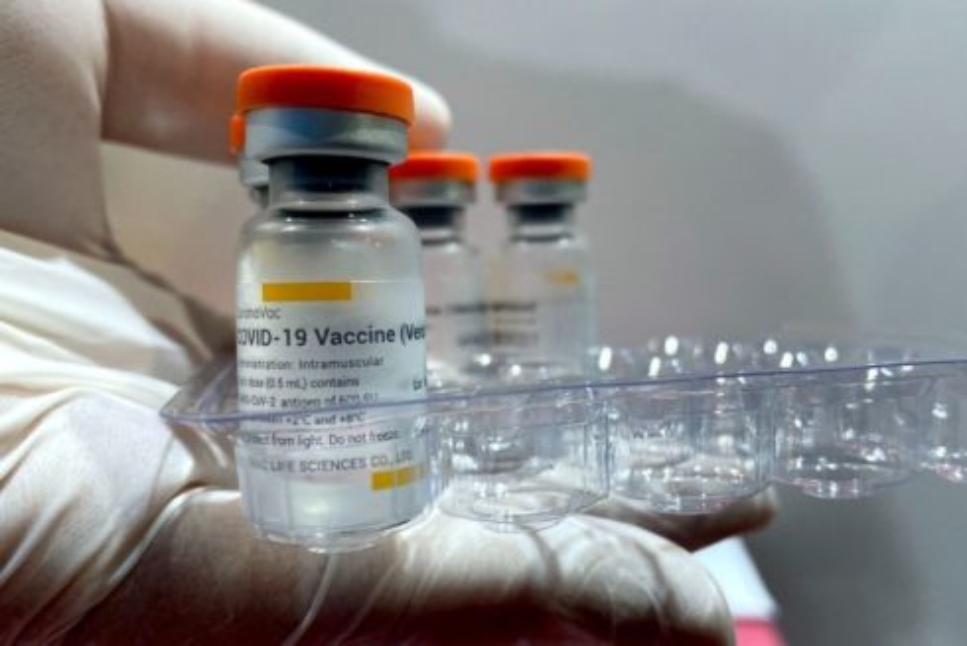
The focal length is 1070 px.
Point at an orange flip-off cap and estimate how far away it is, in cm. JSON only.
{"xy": [326, 89], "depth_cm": 8.4}
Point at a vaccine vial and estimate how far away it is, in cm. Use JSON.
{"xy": [328, 311], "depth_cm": 8.5}
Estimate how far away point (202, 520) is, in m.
0.095
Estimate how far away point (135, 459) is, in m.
0.095
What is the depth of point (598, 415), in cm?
10.1
